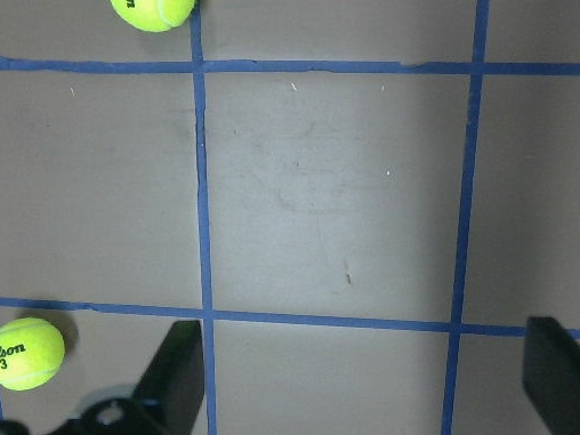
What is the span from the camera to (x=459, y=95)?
0.445 m

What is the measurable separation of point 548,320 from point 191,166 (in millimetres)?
408

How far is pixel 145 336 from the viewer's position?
565 mm

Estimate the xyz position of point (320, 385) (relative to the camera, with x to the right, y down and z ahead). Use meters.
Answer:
(0.031, 0.171, 0.550)

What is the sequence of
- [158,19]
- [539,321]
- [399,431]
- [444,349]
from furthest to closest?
[399,431] > [444,349] > [158,19] > [539,321]

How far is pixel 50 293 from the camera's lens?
0.568m

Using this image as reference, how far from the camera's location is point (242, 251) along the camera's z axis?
0.520 meters

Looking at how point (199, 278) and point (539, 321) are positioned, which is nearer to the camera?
point (539, 321)

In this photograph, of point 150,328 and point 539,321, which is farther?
point 150,328

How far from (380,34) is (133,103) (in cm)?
23.1

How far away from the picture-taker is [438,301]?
503mm

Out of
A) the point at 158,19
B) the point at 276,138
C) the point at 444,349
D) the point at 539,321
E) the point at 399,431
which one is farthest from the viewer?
the point at 399,431

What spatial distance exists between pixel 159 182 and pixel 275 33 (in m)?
0.176

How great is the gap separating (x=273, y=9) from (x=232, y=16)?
36mm

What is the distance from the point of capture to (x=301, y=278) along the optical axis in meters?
0.518

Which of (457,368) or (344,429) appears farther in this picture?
(344,429)

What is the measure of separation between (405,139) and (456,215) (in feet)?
0.273

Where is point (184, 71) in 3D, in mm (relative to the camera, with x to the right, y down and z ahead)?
(-94, -130, 478)

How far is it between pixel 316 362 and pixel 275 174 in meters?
0.197

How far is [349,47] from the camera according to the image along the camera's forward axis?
1.472 ft

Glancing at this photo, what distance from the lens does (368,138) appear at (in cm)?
46.9

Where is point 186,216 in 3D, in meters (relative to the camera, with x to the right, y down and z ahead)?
(-0.098, -0.001, 0.518)

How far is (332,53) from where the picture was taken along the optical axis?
1.485 feet
